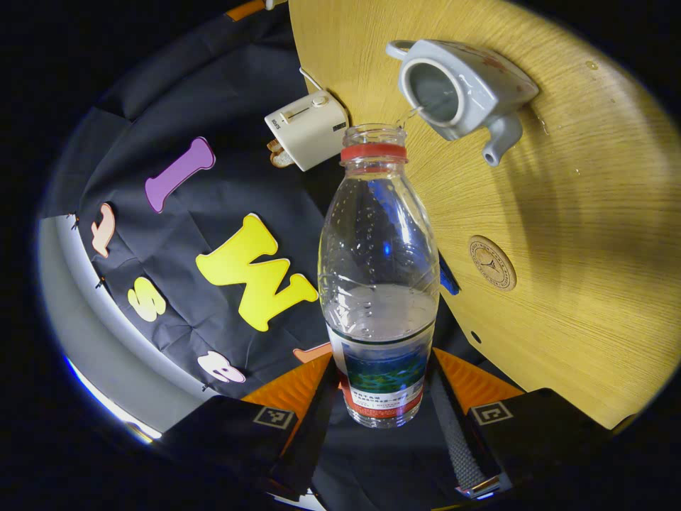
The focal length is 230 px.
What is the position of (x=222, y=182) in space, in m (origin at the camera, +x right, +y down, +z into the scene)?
(-0.400, -0.269, 0.642)

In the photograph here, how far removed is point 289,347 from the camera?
2.488 feet

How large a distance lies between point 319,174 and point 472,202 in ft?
1.618

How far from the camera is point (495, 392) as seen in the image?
6.7 centimetres

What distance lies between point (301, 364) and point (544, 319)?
0.806 meters

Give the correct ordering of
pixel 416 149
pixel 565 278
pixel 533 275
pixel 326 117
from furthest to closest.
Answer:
pixel 326 117, pixel 416 149, pixel 533 275, pixel 565 278

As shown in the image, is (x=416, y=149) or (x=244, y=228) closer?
(x=416, y=149)

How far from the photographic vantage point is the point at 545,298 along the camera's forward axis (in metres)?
0.192

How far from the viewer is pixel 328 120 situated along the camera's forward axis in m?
0.383

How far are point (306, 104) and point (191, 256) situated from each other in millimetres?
657

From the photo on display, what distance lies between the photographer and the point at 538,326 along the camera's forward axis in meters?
0.233

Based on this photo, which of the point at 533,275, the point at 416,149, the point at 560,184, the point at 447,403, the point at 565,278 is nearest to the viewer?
the point at 447,403

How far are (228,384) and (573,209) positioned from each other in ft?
4.217

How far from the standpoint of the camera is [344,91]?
34.7 cm

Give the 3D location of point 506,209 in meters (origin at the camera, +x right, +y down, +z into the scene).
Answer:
(0.174, -0.058, 0.189)

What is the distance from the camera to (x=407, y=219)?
3.67 inches

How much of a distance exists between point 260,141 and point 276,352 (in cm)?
83.6

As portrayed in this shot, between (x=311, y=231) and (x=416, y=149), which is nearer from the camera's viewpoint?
(x=416, y=149)

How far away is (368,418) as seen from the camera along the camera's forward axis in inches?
4.34

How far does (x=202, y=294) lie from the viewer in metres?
0.731

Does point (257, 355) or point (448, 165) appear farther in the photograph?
point (257, 355)

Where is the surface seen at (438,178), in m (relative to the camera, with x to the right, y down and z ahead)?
(0.136, -0.128, 0.287)

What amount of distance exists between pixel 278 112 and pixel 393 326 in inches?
20.78
